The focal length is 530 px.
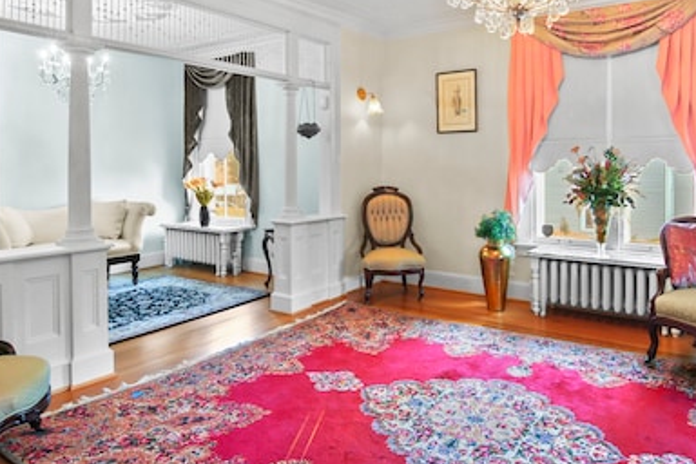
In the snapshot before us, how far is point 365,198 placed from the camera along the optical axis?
19.4 ft

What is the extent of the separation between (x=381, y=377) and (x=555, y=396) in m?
1.10

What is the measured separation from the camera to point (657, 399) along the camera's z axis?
2984 mm

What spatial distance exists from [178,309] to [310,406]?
2.71 metres

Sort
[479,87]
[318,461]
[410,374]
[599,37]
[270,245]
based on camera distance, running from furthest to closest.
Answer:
1. [270,245]
2. [479,87]
3. [599,37]
4. [410,374]
5. [318,461]

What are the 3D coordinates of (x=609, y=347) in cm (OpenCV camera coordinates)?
(201, 88, 388)

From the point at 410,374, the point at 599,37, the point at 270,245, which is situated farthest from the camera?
the point at 270,245

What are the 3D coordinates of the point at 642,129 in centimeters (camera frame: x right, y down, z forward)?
(261, -90, 431)

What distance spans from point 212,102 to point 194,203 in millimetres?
1468

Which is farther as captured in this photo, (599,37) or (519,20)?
(599,37)

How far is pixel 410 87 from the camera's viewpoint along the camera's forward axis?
591 centimetres

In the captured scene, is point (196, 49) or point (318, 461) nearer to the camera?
point (318, 461)

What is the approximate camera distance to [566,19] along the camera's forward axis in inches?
179

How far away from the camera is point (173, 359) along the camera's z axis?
412cm

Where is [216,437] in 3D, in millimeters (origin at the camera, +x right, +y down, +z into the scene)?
(-639, 1033, 2937)

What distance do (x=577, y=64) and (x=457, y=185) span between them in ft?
5.76

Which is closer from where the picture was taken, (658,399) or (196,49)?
(658,399)

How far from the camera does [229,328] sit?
4.80 m

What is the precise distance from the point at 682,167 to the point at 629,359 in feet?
5.82

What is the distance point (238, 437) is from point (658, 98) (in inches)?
162

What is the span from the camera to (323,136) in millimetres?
5642

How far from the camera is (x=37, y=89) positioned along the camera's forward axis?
6767mm

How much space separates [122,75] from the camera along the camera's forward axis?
7.54 meters
